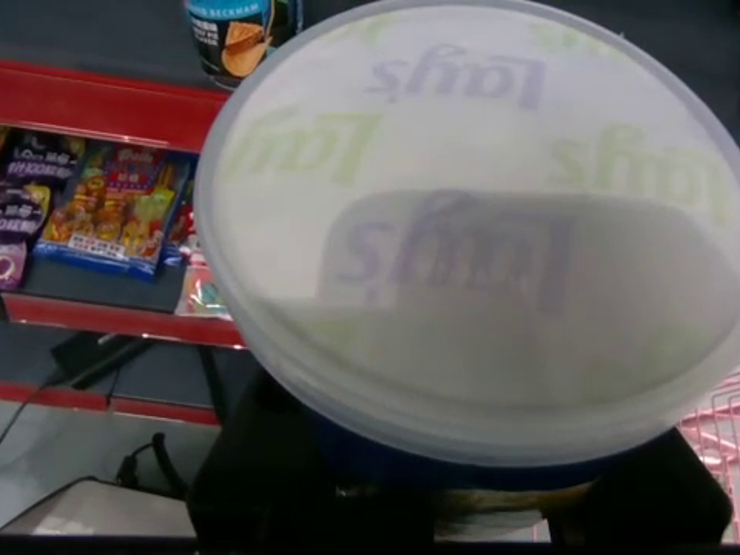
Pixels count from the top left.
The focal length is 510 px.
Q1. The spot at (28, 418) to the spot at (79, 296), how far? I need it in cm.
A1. Around 52.3 cm.

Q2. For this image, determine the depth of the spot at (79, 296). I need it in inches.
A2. 26.8 in or so.

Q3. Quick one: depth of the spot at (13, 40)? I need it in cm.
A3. 33.1 cm or so.

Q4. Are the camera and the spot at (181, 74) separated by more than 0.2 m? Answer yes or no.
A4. yes

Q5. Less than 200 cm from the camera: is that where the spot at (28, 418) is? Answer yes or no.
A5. yes

